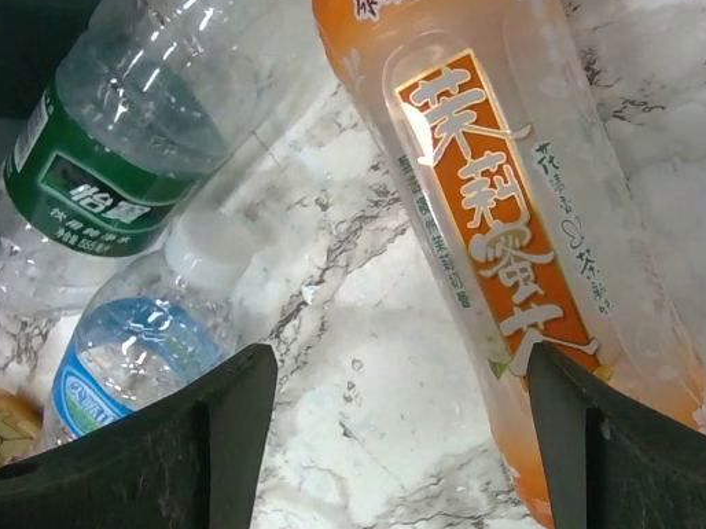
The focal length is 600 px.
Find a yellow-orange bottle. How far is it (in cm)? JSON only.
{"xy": [440, 17], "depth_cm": 13.8}
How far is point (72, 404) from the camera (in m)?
0.258
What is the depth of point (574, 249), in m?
0.144
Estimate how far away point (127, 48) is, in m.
0.208
